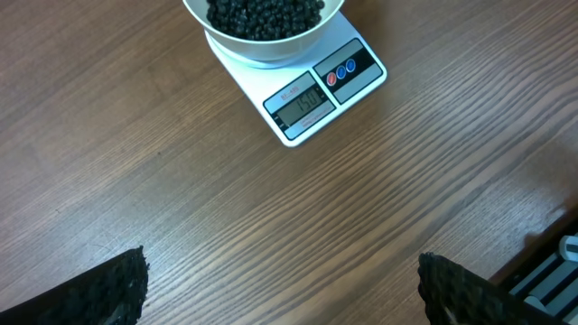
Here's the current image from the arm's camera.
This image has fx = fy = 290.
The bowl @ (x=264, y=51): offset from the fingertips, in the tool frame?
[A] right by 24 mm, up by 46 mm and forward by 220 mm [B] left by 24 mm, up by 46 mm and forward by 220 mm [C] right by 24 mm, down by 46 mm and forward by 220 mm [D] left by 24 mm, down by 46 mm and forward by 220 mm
B

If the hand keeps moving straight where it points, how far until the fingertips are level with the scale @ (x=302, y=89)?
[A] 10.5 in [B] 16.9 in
A

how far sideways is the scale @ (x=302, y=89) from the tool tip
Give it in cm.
right by 1.3 cm

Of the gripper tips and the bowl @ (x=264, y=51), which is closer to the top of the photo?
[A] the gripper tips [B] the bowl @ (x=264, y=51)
B

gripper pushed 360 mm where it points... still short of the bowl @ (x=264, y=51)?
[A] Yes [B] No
B

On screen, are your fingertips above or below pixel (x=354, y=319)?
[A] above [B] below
A

